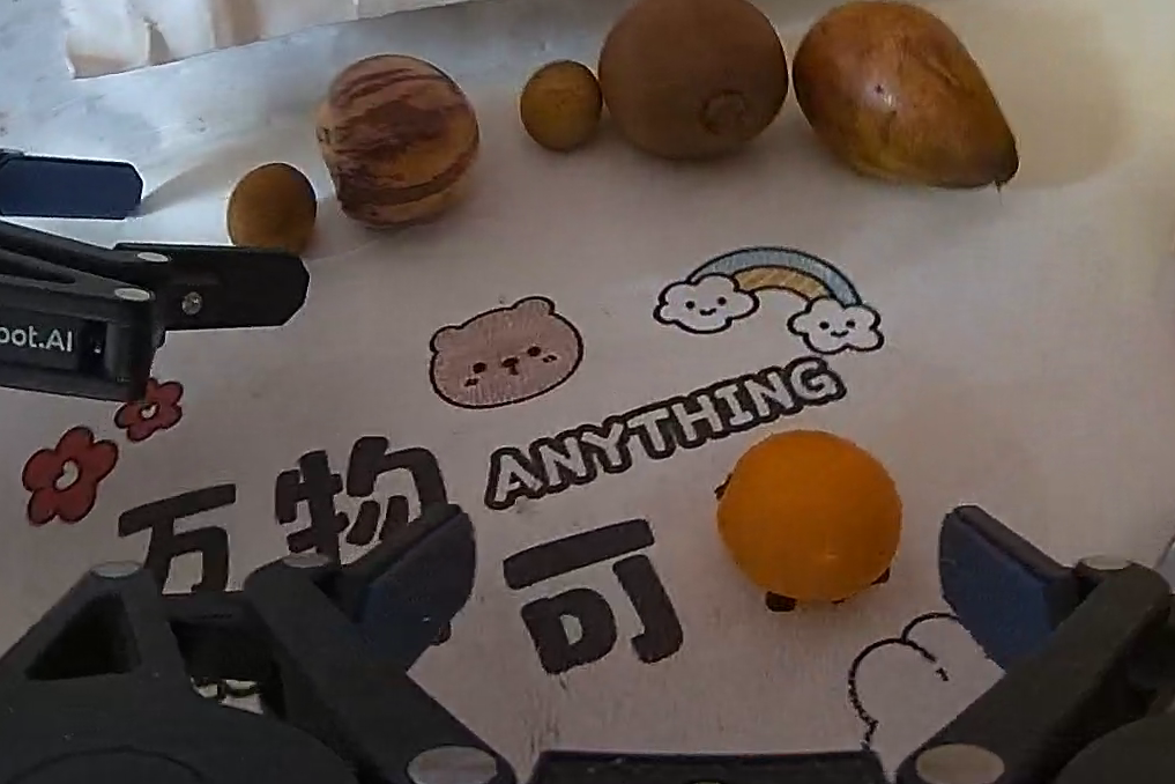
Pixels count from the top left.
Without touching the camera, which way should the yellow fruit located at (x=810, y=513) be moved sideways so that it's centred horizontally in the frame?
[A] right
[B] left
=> [B]
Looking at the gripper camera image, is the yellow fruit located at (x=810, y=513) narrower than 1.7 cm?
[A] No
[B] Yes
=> [A]
